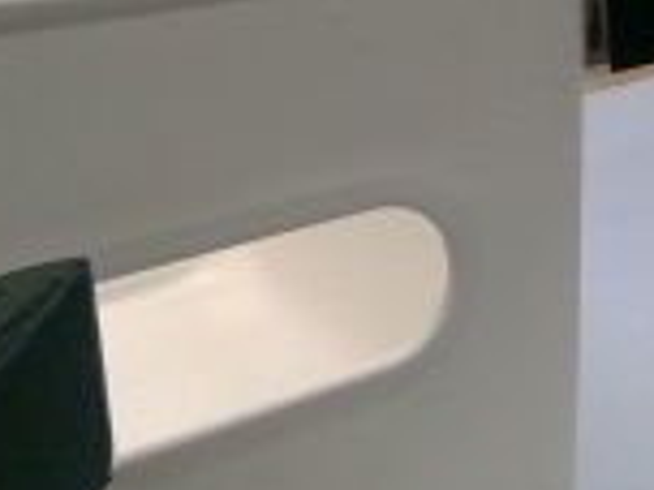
Guess how far the surface at (92,10) is from the lens. -> Seen from the camera, the surface at (92,10) lies at a depth of 4.3 inches.
Guess how far the surface at (346,449) is from the lens. -> Seen from the camera, the surface at (346,449) lies at a depth of 5.9 inches.
Guess how far the surface at (307,337) is from the lens. -> Seen from the camera, the surface at (307,337) lies at a depth of 12.6 inches.
Guess how far the surface at (6,406) is from the lens. -> Seen from the camera, the surface at (6,406) lies at a depth of 2.9 inches.
Guess how far the surface at (45,462) is from the lens. -> Seen from the camera, the surface at (45,462) lies at a depth of 3.2 inches.
